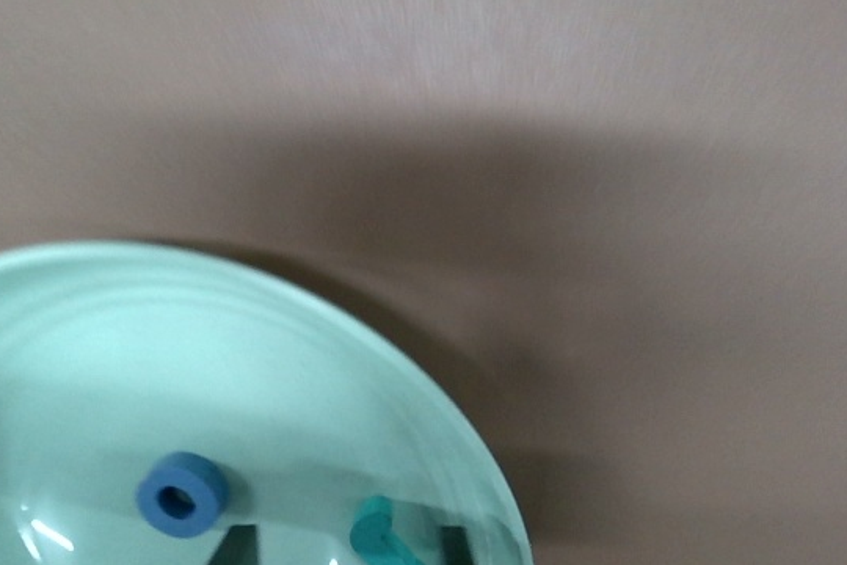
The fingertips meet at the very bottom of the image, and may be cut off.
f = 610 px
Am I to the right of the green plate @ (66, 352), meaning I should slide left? yes
